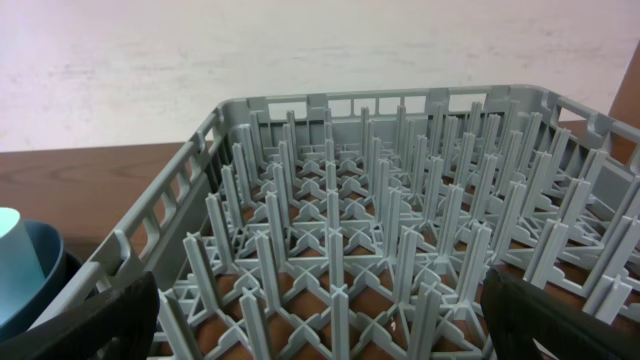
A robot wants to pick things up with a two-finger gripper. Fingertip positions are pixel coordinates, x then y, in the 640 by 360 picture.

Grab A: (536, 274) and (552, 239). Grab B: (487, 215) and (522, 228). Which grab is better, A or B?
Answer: A

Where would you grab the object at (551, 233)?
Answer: [[523, 246], [566, 265]]

